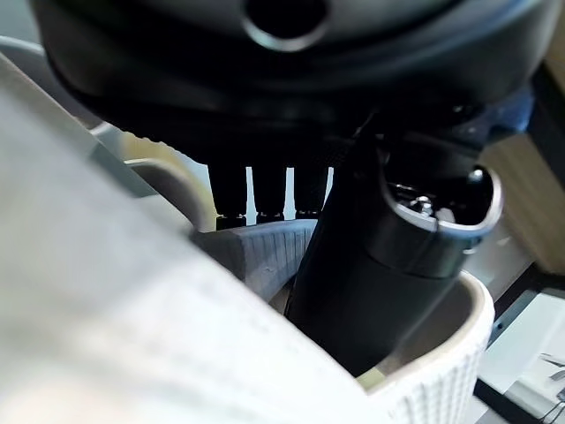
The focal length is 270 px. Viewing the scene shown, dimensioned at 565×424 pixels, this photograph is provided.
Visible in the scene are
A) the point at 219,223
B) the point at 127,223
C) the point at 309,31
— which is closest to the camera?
the point at 309,31

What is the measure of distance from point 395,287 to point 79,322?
6.6 cm

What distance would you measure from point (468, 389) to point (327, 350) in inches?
1.68

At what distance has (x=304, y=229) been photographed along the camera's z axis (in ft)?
0.374

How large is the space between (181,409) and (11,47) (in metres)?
0.212

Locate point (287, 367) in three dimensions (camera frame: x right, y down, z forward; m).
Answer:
(-0.002, 0.033, 0.060)

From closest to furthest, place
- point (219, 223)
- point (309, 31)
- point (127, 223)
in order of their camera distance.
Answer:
point (309, 31) → point (127, 223) → point (219, 223)

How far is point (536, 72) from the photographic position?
25.4 centimetres

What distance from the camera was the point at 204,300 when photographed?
63mm

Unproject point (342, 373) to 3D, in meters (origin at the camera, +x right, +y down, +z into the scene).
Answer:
(0.012, 0.037, 0.066)

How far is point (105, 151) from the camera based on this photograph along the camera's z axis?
0.073m

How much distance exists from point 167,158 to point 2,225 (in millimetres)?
137

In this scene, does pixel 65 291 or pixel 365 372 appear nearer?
pixel 65 291

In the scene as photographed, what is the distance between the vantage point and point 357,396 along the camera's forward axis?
0.063m

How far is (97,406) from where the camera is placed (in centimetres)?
4.4

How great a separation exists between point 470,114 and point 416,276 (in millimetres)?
36

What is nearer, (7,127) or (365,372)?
(7,127)

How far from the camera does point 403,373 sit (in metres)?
0.069

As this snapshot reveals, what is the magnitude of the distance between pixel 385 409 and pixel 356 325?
19 millimetres

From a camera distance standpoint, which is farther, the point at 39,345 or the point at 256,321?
the point at 256,321

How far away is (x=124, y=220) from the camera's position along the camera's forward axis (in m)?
0.064

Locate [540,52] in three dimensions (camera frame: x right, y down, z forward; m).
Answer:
(0.047, -0.033, 0.051)

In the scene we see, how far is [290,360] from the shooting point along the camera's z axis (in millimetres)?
61
